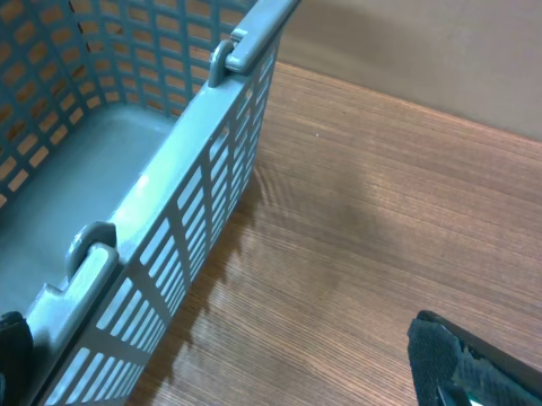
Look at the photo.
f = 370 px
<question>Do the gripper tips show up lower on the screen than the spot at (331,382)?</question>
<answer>no</answer>
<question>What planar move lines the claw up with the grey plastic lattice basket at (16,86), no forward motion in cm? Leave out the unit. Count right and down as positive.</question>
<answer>(-20.9, -1.7)</answer>
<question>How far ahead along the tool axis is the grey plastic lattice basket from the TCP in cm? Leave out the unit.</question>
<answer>31.1</answer>
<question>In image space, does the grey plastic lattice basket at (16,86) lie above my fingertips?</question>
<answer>yes</answer>
